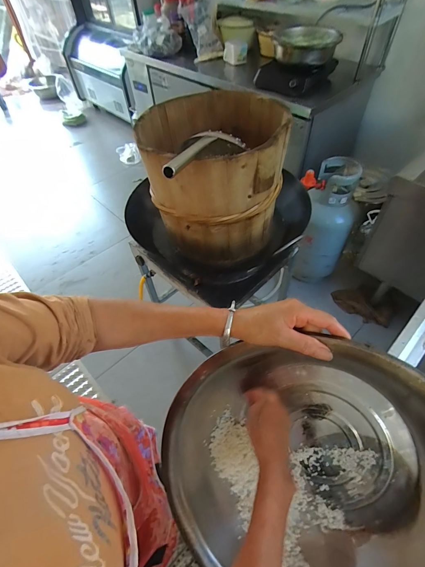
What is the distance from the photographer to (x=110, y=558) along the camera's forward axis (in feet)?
0.729

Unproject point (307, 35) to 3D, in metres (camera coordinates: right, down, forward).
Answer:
(0.505, -1.306, 1.572)

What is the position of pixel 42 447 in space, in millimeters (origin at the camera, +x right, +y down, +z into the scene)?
(-140, 135, 233)

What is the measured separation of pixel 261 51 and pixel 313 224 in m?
1.221

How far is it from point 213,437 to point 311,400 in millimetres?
179

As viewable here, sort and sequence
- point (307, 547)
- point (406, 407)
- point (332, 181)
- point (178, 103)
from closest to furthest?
point (406, 407), point (307, 547), point (178, 103), point (332, 181)

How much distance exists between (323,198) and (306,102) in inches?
25.72

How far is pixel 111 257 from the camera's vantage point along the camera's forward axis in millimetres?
1950

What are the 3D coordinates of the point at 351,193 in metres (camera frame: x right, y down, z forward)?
(0.612, -0.394, 1.271)

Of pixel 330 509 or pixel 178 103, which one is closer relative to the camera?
pixel 330 509

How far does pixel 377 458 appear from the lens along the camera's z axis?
41.5 centimetres

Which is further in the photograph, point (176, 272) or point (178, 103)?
point (176, 272)

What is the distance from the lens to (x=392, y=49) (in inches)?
63.85

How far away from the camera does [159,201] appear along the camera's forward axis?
2.496 ft

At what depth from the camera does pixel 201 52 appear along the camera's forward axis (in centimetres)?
197.4

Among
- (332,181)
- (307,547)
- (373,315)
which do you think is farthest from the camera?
(373,315)

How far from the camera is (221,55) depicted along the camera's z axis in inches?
76.48

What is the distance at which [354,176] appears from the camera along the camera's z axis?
4.055 ft

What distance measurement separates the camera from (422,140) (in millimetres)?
1529

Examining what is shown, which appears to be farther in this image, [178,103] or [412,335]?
[178,103]

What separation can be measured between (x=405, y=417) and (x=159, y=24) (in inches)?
102.15

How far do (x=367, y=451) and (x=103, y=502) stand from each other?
379mm

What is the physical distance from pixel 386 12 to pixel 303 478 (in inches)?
82.61
